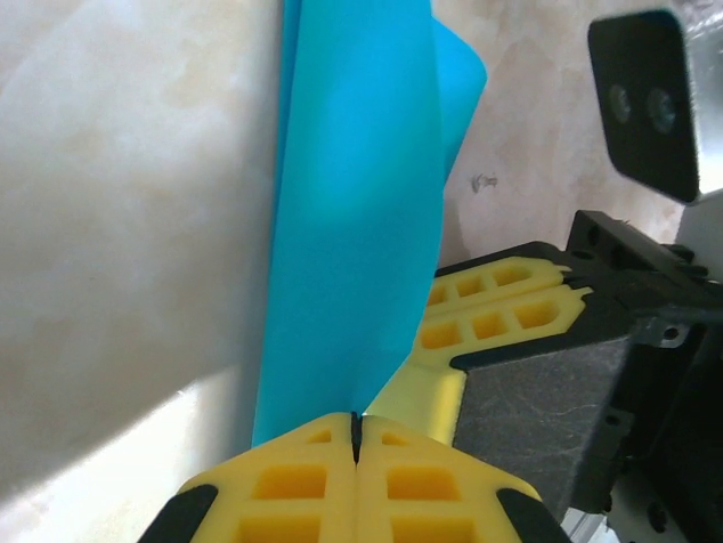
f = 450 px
What depth would a depth sensor at the camera report for the surface at (104, 53)? No need to be exact. Answer in a sentence. The camera is 8 centimeters from the surface at (104, 53).
In this picture, how far from the camera is the surface at (263, 208)? No need to be exact. Tell me briefly. Estimated at 11 centimeters.
From this vantage point, how far off is the surface at (138, 135)? No need to be exact. Tell me briefly. Roughly 9 centimeters.
Which one's nearer, the surface at (94, 495) or the surface at (243, 464)? Answer in a sentence. The surface at (243, 464) is closest.
12 centimeters: is the surface at (308, 212) farther than that from the camera? Answer yes or no. no
Depth estimate for the surface at (578, 148), please. No need to be exact. Answer in a sentence. I'd estimate 20 centimeters.
Tell me the distance between the surface at (104, 53) and the surface at (263, 208). No need to be exact. Answer in a sentence. The distance is about 4 centimeters.
